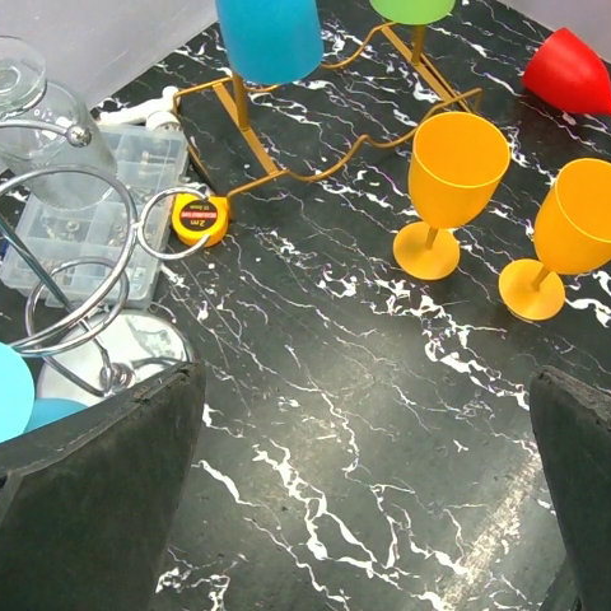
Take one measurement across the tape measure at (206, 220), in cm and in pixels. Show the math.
Physical size ≈ 5.8 cm
Endpoints: (172, 220), (228, 220)
Size in pixels = 228 - 172 = 56 px
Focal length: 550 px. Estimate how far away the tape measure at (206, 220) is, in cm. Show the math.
Depth = focal length * physical size / size in pixels = 550 * 5.8 / 56 = 57.0 cm
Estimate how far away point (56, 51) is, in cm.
57.9
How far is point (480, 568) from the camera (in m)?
0.482
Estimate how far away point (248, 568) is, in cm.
46.3
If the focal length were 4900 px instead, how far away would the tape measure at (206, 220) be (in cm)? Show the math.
Depth = focal length * physical size / size in pixels = 4900 * 5.8 / 56 = 507.5 cm
